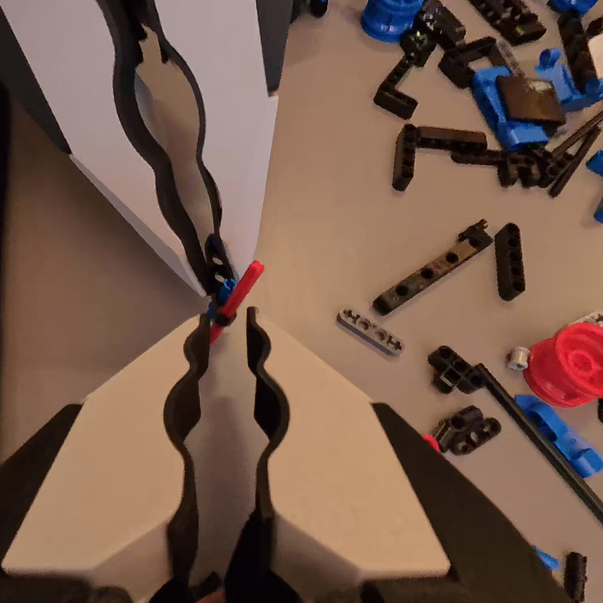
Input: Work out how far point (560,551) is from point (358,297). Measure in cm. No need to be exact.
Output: 12 cm
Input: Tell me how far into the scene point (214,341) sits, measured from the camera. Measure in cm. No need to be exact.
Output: 17 cm
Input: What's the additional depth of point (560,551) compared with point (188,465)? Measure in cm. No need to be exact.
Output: 10 cm
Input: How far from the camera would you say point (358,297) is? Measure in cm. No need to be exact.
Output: 21 cm
